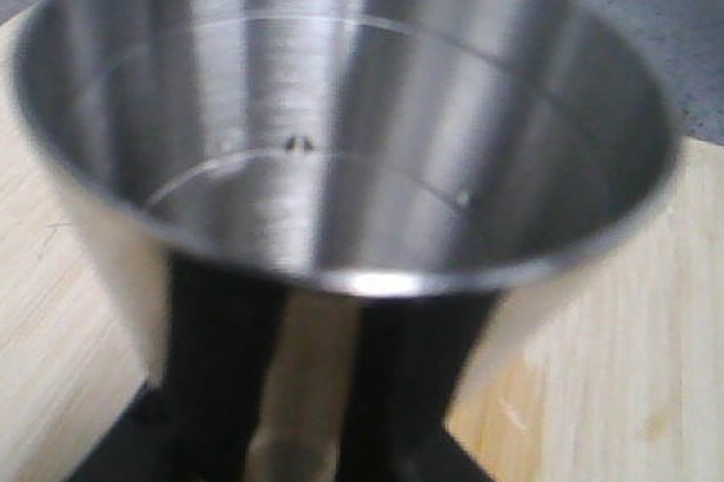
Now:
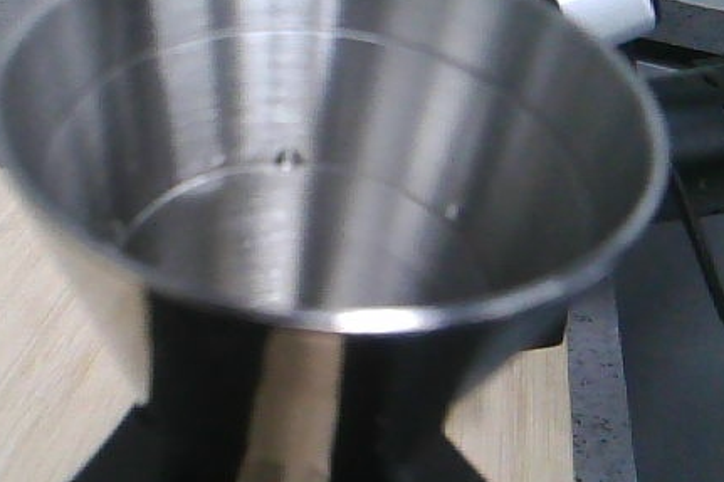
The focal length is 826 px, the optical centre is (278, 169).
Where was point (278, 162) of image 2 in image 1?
moved
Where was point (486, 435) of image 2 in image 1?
out of view
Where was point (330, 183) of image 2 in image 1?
moved
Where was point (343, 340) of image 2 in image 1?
moved
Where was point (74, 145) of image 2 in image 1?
moved
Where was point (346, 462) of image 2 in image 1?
on the gripper
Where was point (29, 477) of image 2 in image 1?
hidden
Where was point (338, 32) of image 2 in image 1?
moved
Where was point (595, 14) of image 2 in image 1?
out of view
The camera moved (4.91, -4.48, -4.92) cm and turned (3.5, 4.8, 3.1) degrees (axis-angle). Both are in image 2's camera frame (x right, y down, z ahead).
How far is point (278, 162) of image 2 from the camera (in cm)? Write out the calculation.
Same point in image 1: it moved, so can't triangulate
Depth ≈ 11.7 cm
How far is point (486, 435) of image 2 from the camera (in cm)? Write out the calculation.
Same point in image 1: out of view, so can't triangulate
Depth ≈ 27.6 cm
